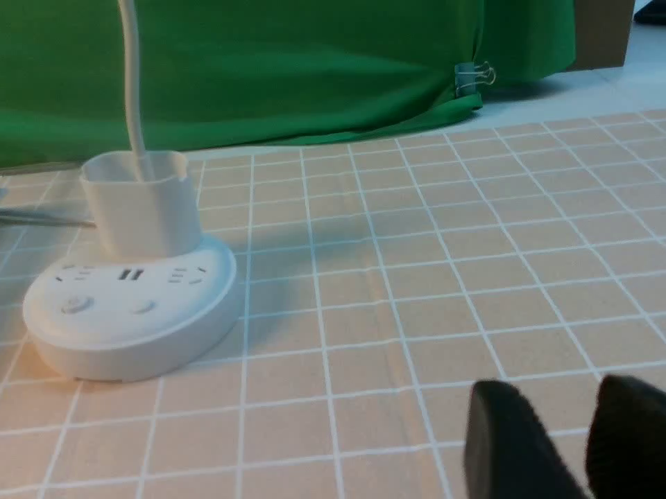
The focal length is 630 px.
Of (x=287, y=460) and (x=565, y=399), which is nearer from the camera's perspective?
(x=287, y=460)

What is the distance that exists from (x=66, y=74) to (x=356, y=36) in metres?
0.277

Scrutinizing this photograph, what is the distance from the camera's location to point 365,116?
63.1cm

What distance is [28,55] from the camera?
1.896 ft

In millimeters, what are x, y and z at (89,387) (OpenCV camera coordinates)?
(-139, 79, 355)

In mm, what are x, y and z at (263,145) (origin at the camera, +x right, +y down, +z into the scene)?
(-70, -104, 626)

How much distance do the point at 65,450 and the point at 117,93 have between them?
15.22 inches

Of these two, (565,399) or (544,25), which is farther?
(544,25)

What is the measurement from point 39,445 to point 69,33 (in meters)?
0.400

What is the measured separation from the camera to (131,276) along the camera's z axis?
395mm

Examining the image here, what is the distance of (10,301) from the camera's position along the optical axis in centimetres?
43.0

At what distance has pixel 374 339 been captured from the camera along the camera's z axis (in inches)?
14.91

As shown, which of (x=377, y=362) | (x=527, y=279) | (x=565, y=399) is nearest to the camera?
(x=565, y=399)

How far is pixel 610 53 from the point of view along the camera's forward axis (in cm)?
73.9

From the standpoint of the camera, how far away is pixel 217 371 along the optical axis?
0.361m

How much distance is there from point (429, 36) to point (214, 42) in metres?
0.205

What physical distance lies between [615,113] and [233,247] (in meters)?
0.412

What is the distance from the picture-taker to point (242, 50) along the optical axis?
593mm

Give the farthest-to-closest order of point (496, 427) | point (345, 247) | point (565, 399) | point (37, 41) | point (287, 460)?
point (37, 41) → point (345, 247) → point (565, 399) → point (287, 460) → point (496, 427)

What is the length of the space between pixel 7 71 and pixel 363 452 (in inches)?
19.64

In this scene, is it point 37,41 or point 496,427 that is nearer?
point 496,427

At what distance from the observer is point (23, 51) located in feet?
1.890

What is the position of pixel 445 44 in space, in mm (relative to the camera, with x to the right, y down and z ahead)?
(109, -200, 620)
